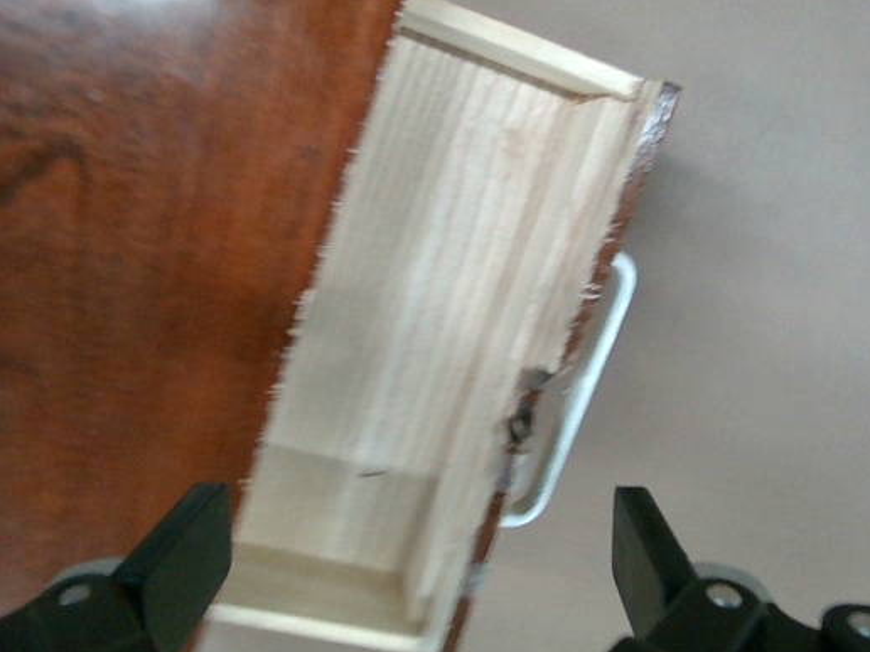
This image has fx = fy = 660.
gripper approach offset of the handle: 18.2 centimetres
TCP lateral offset to the handle: Right by 7.5 centimetres
